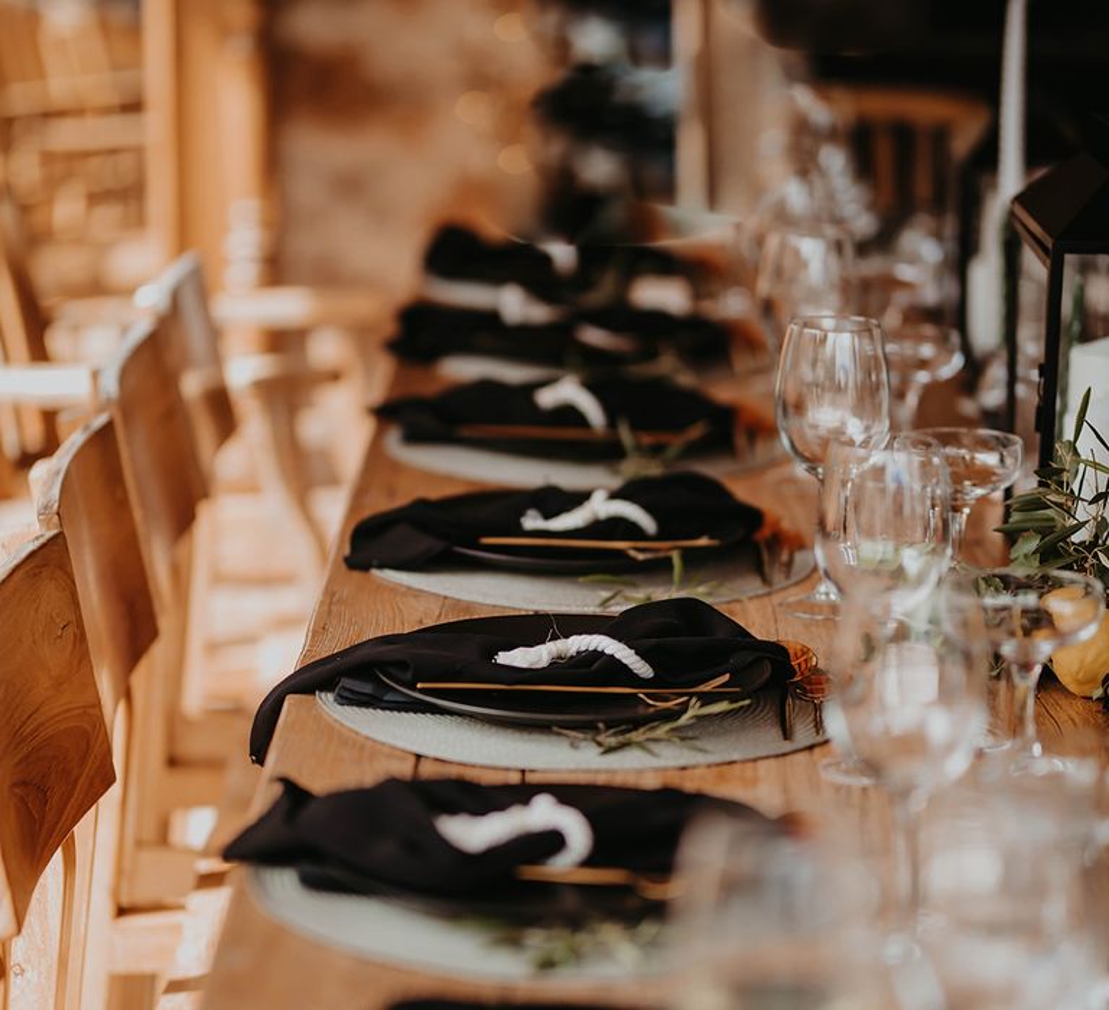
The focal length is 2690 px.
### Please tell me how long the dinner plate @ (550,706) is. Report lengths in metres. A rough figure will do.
~0.3 meters

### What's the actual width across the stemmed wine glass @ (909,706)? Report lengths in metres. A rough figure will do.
~0.1 meters

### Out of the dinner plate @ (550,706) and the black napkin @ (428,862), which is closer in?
the black napkin

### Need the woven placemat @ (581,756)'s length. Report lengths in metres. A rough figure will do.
~0.4 meters

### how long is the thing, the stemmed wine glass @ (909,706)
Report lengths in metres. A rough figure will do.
~0.2 meters

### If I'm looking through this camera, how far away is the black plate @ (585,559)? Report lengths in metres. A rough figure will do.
~2.3 meters

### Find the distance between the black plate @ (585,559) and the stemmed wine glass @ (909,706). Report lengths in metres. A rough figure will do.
~0.7 meters

